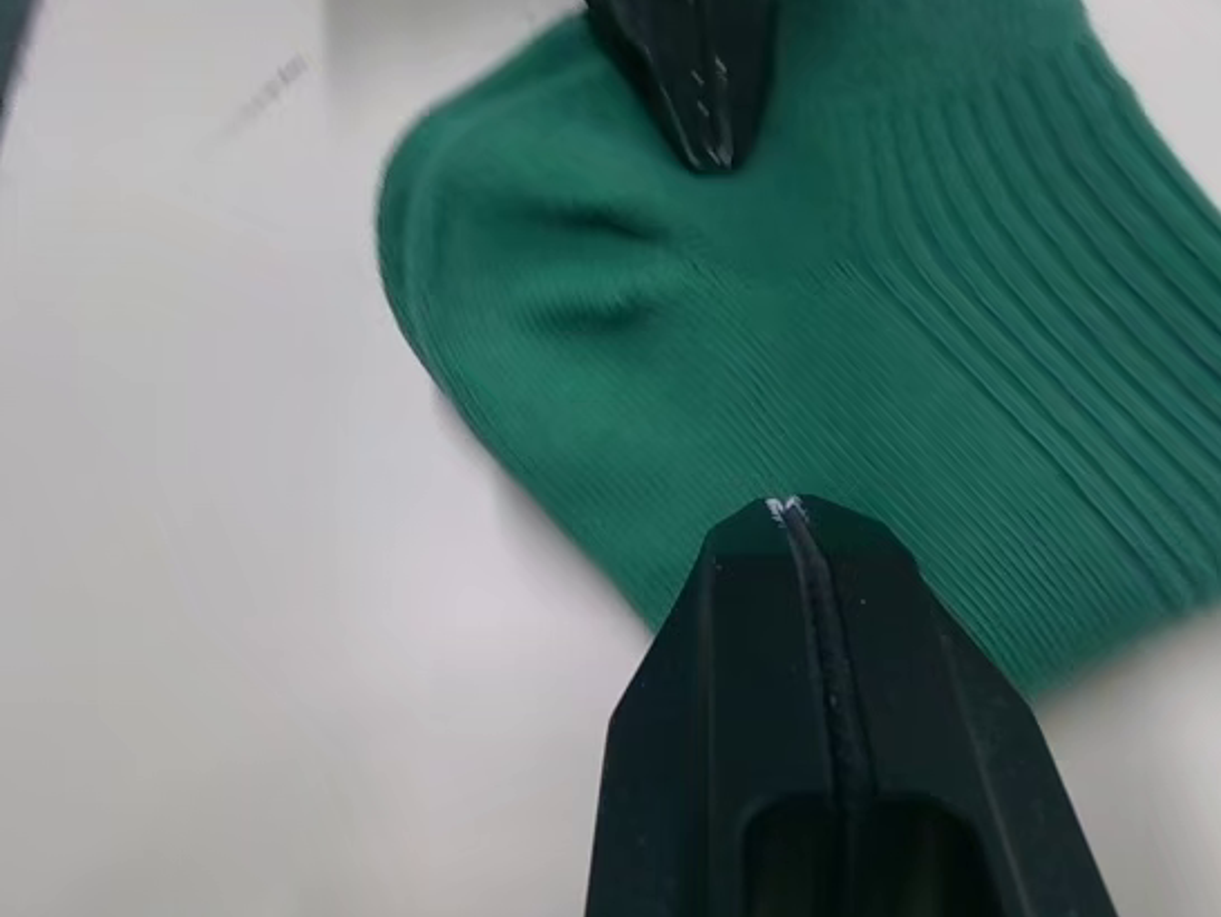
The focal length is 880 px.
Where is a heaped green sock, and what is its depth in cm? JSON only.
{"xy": [962, 314], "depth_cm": 10.7}
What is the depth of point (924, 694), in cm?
6.3
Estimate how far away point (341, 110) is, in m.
0.14
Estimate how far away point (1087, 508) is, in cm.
9.6
